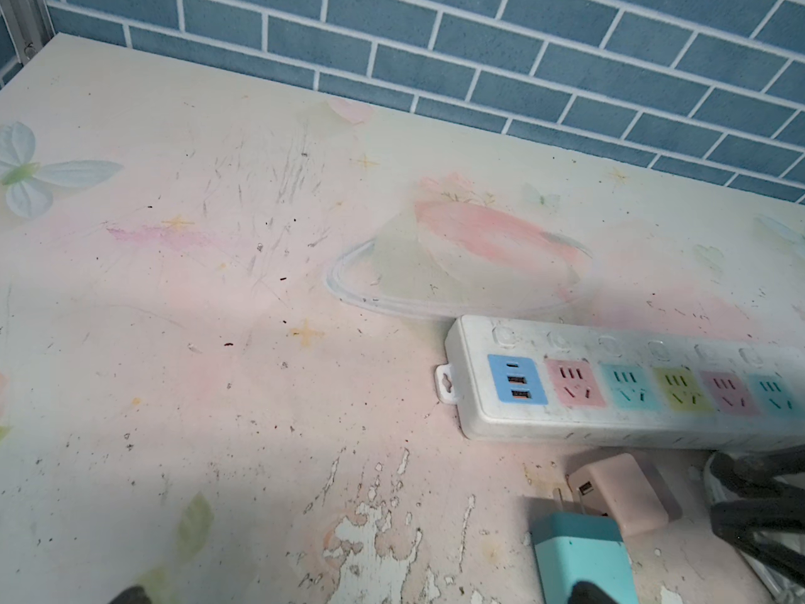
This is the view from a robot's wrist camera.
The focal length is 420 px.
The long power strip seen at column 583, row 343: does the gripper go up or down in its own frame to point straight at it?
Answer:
down
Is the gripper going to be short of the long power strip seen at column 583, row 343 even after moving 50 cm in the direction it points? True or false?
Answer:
false
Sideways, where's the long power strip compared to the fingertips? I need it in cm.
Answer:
right 16.3 cm
